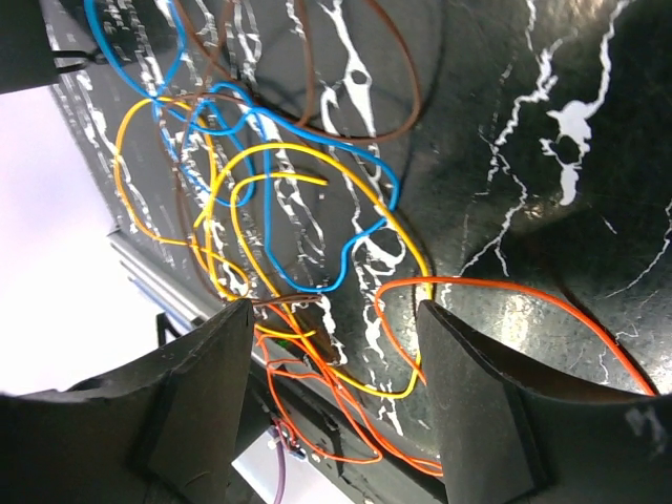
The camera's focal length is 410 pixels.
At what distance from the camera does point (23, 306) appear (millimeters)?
~489 millimeters
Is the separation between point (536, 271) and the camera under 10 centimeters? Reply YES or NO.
NO
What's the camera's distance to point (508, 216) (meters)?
~0.121 meters
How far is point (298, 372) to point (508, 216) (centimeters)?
~23.1 centimeters
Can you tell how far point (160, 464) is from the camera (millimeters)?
~72 millimeters
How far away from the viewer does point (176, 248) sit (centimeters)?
~35.6 centimeters
